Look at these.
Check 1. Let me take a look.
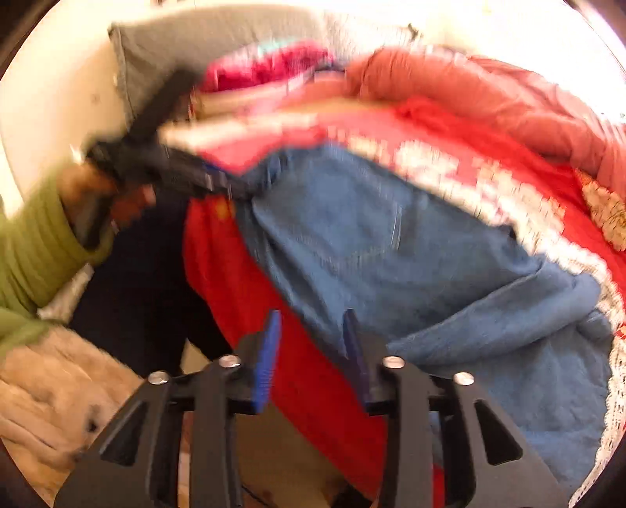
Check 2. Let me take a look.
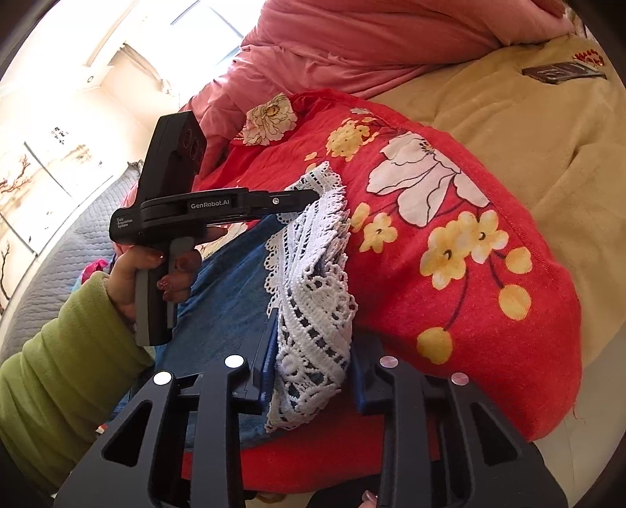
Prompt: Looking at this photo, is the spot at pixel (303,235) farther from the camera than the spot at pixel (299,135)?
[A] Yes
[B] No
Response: [B] No

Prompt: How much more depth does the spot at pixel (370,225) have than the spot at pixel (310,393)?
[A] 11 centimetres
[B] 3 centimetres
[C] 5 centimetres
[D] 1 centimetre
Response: [C] 5 centimetres

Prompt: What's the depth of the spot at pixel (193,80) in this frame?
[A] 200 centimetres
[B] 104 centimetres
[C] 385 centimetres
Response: [A] 200 centimetres

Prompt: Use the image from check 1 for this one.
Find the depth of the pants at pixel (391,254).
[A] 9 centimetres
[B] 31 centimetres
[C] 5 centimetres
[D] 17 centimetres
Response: [D] 17 centimetres

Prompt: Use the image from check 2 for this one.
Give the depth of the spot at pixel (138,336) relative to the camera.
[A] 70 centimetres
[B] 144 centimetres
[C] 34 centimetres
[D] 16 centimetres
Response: [D] 16 centimetres

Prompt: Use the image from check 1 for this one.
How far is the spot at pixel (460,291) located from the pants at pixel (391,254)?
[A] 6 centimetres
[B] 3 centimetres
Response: [A] 6 centimetres

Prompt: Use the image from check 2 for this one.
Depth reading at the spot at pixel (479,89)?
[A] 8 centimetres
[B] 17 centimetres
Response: [B] 17 centimetres

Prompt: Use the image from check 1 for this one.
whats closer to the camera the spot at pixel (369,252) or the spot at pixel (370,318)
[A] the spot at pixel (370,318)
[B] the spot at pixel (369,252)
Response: [A] the spot at pixel (370,318)

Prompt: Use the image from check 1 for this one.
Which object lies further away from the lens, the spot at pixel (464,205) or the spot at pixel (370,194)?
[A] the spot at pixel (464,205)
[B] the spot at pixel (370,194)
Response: [A] the spot at pixel (464,205)

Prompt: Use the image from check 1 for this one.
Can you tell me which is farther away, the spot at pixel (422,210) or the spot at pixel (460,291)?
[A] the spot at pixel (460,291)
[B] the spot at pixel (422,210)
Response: [B] the spot at pixel (422,210)

